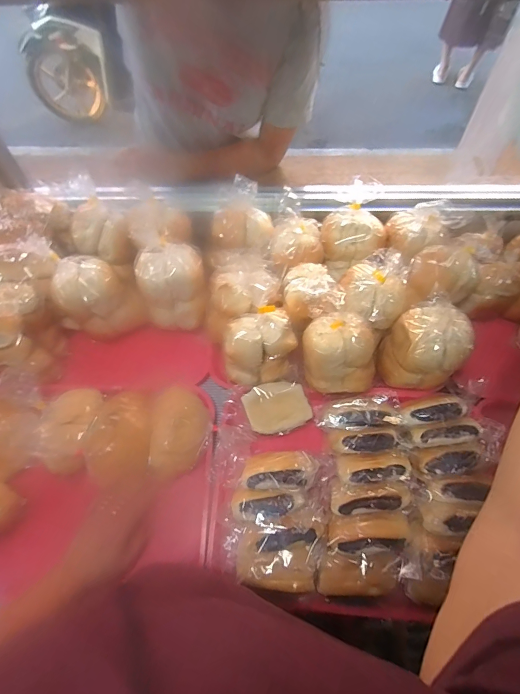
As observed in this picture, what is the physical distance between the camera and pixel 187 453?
0.54m

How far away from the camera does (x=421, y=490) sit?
496 mm

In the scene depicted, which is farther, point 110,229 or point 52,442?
point 110,229

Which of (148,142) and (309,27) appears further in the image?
(148,142)

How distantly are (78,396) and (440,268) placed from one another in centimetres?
59.3

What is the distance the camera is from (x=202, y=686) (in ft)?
0.70

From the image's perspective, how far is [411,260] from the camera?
61.4 cm

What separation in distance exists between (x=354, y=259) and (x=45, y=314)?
0.52m

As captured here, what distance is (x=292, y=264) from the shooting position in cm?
60.7

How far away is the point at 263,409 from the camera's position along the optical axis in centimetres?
57.7

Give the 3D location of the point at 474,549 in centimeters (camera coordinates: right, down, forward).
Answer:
(15.3, 14.4, 26.3)

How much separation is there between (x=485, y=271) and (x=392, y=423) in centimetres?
30.4

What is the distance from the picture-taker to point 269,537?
1.545 feet

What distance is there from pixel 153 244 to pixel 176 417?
27.0cm

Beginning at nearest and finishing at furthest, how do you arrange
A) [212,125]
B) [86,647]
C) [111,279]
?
1. [86,647]
2. [111,279]
3. [212,125]

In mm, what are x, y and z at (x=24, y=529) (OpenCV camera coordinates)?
(-343, 266, 540)

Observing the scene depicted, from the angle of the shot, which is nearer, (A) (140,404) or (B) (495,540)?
(B) (495,540)

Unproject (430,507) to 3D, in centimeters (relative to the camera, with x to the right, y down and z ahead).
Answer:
(22.6, 21.2, 49.1)

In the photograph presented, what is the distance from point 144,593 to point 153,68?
0.75m

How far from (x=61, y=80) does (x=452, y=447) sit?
8.538 ft

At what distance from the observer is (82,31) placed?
178.9cm

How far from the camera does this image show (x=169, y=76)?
0.63 metres

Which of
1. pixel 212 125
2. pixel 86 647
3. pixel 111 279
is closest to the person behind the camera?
pixel 86 647
